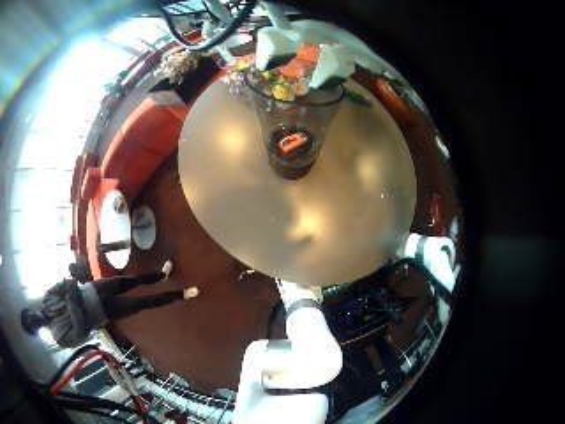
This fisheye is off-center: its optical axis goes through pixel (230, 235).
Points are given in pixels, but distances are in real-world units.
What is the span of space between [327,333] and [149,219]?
1.865m

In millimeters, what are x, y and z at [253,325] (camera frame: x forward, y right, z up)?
(1235, 258, -978)

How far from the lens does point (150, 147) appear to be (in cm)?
106.7

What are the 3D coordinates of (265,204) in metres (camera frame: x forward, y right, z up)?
(0.342, 0.097, 0.084)

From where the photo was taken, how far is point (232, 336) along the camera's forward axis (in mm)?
1331

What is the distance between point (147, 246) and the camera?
5.112 ft

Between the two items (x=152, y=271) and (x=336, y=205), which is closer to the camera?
(x=336, y=205)

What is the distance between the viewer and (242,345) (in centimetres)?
129.7

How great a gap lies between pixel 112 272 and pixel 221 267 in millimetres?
2054

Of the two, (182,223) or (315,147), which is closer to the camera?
(315,147)

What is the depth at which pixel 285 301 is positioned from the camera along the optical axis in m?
0.358

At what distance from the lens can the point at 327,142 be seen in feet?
0.856

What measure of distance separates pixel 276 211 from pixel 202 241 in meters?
1.098

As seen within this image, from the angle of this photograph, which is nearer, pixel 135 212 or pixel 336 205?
pixel 336 205

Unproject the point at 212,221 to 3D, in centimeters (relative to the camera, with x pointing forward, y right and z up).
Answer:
(39.8, -5.1, 4.1)

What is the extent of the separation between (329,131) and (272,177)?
234 mm

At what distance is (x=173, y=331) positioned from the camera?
1663 mm

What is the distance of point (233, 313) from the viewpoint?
1296mm

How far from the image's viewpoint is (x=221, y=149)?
369 millimetres

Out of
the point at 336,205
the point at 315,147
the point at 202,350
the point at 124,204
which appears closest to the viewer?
the point at 315,147

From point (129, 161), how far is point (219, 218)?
1.431 m

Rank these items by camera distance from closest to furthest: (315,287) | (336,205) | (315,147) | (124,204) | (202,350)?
(315,147)
(336,205)
(315,287)
(124,204)
(202,350)

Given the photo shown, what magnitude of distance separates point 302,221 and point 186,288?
152.2 centimetres
